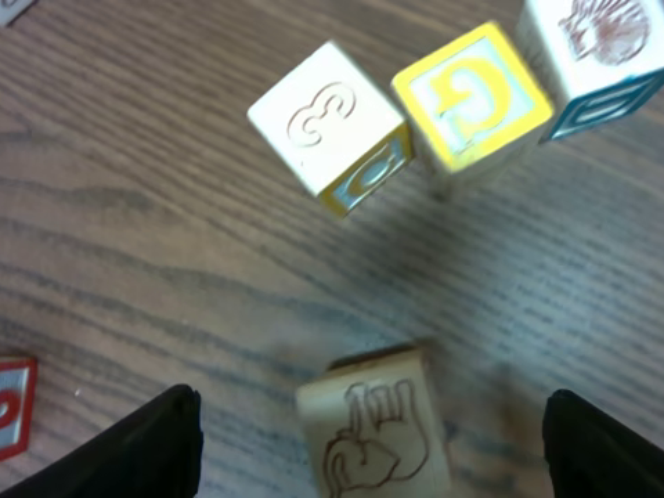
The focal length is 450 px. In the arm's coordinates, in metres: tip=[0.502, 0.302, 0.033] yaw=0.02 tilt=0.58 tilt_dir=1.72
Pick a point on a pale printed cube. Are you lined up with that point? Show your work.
Pale printed cube: pixel (325, 118)
Where the gripper would land: (383, 406)
Offset right in the picture ≈ -0.015 m
Offset up in the picture ≈ 0.068 m
Picture right, in the arm's axes = (cos(yaw), sin(yaw)) = (cos(0.02), sin(0.02)) = (1.000, 0.020)
Picture up, in the arm's axes = (-sin(yaw), cos(yaw)) = (-0.020, 1.000)
Move = offset right × picture right + offset up × picture up = -0.015 × (1.000, 0.020) + 0.068 × (-0.020, 1.000) = (-0.016, 0.068) m
New position = tip + move = (0.502, 0.302) + (-0.016, 0.068) = (0.486, 0.370) m
Distance to move = √((-0.016)² + 0.068²) = 0.070 m
Lined up (within 0.02 m)? 0.070 ≥ 0.02, so no
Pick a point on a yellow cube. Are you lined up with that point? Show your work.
Yellow cube: pixel (473, 98)
Where the gripper would land: (383, 406)
Offset right in the picture ≈ 0.021 m
Offset up in the picture ≈ 0.072 m
Picture right, in the arm's axes = (cos(yaw), sin(yaw)) = (cos(0.02), sin(0.02)) = (1.000, 0.020)
Picture up, in the arm's axes = (-sin(yaw), cos(yaw)) = (-0.020, 1.000)
Move = offset right × picture right + offset up × picture up = 0.021 × (1.000, 0.020) + 0.072 × (-0.020, 1.000) = (0.020, 0.072) m
New position = tip + move = (0.502, 0.302) + (0.020, 0.072) = (0.522, 0.374) m
Distance to move = √(0.020² + 0.072²) = 0.075 m
Lined up (within 0.02 m)? 0.075 ≥ 0.02, so no
